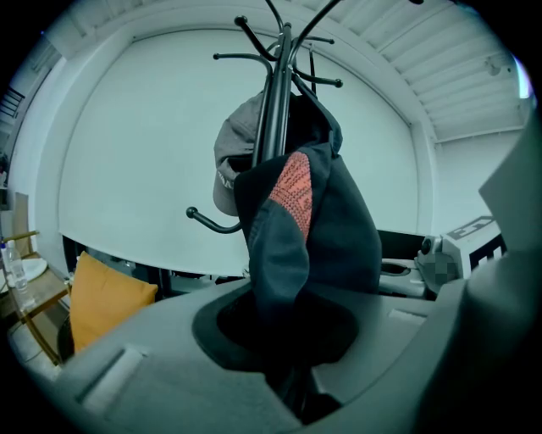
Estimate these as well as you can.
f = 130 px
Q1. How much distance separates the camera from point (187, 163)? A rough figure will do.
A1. around 0.47 meters

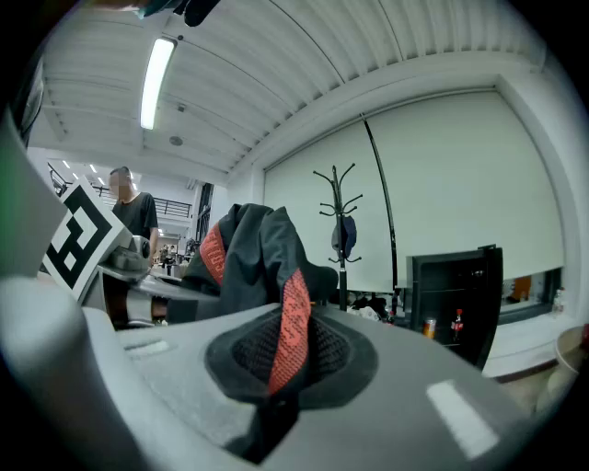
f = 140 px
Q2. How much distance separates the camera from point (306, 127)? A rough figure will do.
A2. around 1.50 meters

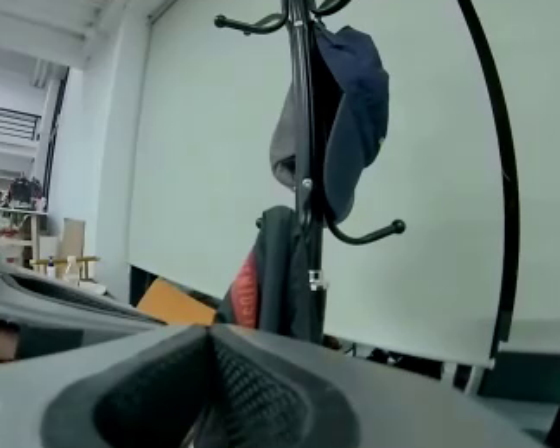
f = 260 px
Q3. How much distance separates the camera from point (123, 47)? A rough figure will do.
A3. around 1.33 meters

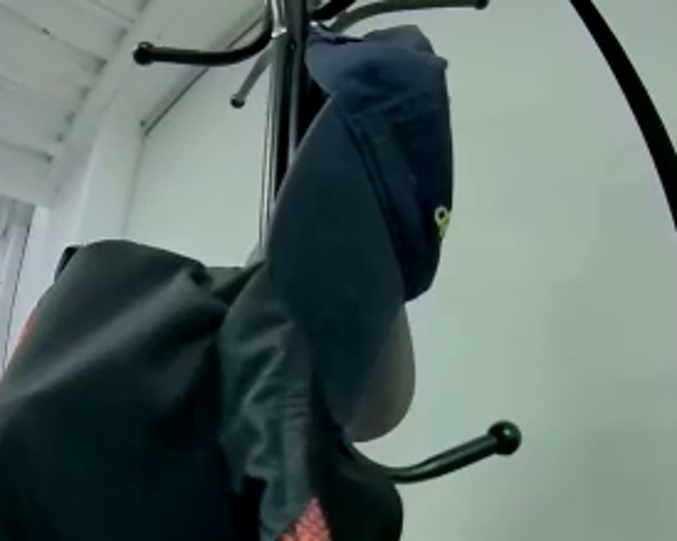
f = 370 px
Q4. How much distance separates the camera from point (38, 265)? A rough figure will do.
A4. around 2.17 meters

